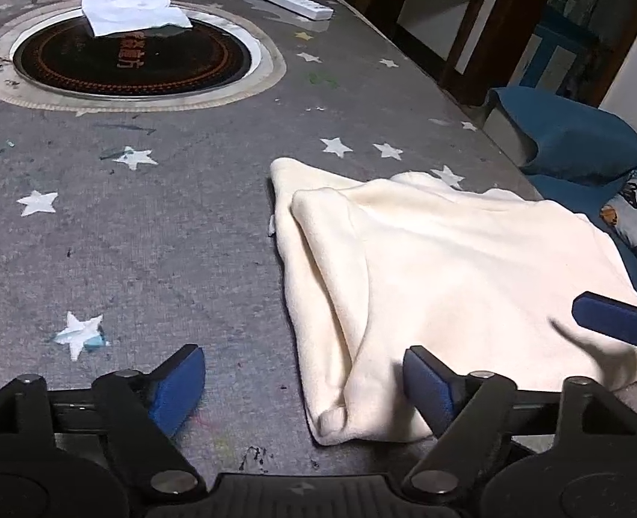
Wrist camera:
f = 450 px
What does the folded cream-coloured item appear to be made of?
Soft fabric
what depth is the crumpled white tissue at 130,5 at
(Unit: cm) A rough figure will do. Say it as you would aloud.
forty-four centimetres
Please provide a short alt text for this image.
A gripper with blue pads is positioned near a folded cream cloth on a grey, star-patterned surface.
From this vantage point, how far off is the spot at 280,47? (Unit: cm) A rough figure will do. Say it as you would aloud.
forty-five centimetres
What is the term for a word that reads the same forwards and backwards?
A palindrome
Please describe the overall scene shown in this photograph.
A grey surface patterned with pale stars holds a folded cream cloth, and a round black panel with a light rim is set into the surface at the upper left, with a white tissue or paper on it. Black gripper parts with dark blue pads extend into the view from the lower edge. Blue fabric and dark wooden framing are visible at the upper right.
